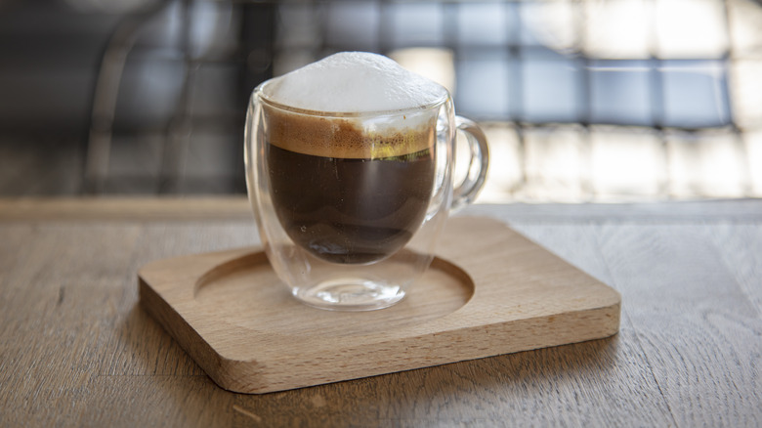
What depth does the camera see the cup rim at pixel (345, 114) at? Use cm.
50.1
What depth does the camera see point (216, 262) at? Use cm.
57.8
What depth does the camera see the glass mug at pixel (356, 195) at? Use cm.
51.4
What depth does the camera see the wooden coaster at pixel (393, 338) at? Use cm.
49.1
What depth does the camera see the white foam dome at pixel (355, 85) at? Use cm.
51.0
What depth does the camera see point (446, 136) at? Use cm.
54.7
